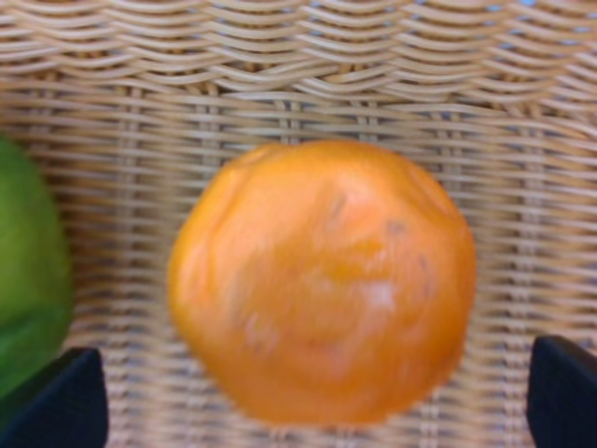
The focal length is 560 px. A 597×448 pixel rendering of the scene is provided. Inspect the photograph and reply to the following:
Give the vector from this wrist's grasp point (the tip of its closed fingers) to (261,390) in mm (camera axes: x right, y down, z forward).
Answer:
(-12, 4, 1)

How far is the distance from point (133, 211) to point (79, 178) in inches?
0.74

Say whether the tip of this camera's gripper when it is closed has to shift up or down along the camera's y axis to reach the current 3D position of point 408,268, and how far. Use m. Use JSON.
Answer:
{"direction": "up", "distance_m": 0.022}

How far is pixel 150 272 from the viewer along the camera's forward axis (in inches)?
6.83

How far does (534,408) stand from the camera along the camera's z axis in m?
0.12

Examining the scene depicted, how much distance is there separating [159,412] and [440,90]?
0.13 metres

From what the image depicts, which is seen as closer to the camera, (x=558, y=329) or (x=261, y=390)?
(x=261, y=390)

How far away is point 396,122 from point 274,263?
0.248 ft

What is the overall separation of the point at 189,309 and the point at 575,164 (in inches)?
4.87

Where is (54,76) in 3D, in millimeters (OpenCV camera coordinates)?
(-72, -45, 168)

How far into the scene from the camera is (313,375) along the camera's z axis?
0.12 m

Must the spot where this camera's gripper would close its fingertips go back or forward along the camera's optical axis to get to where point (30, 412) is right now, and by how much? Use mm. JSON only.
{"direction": "back", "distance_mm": 29}

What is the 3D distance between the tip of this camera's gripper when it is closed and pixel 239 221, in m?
0.04

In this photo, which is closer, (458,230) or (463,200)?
(458,230)

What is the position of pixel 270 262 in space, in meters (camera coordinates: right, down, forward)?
(-0.006, 0.007, 0.118)

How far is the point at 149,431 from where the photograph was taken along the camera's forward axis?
0.576 ft

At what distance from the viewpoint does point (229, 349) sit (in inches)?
4.66

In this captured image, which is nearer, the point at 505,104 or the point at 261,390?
the point at 261,390

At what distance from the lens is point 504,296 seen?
176mm

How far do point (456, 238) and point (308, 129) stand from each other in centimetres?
6.5

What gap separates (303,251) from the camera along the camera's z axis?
0.12 m

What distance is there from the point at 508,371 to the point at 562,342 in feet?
0.23

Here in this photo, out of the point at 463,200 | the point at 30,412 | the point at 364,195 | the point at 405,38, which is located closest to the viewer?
the point at 30,412

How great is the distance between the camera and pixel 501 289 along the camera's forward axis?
175 millimetres

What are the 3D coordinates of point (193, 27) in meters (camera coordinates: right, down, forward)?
(-0.028, -0.053, 0.151)

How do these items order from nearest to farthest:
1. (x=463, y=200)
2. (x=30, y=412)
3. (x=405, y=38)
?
(x=30, y=412), (x=405, y=38), (x=463, y=200)

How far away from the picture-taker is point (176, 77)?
16.7 centimetres
